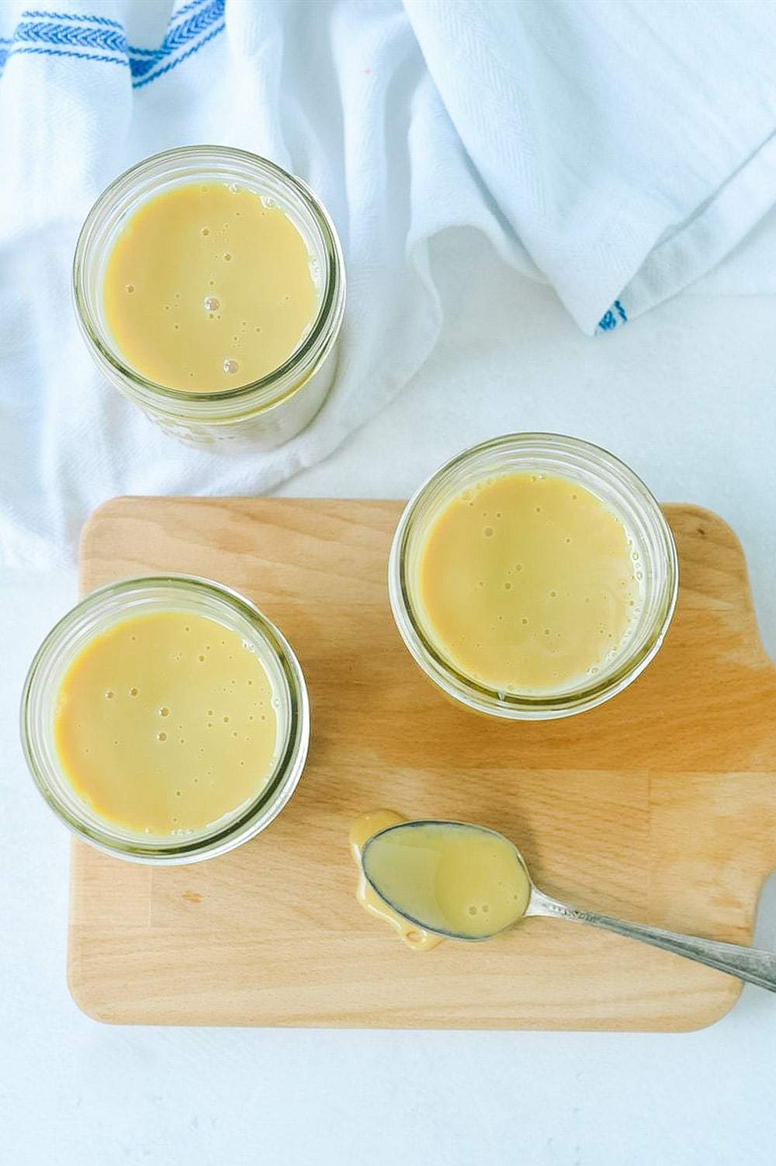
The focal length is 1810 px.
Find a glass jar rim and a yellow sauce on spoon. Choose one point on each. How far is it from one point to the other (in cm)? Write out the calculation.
Glass jar rim: at (444, 494), depth: about 50.7 cm
Yellow sauce on spoon: at (437, 878), depth: about 52.2 cm
Difference in the image plane: about 11.0 cm
Depth difference = 52.2 - 50.7 = 1.5 cm
Total distance = sqrt(difference in the image plane^2 + depth difference^2) = sqrt(11.0^2 + 1.5^2) = 11.1 cm
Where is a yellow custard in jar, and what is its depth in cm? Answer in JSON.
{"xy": [165, 724], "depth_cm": 50.4}
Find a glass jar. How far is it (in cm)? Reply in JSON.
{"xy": [250, 400], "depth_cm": 50.1}
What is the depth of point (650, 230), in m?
0.56
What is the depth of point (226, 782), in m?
0.50
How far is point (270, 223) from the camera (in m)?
0.53
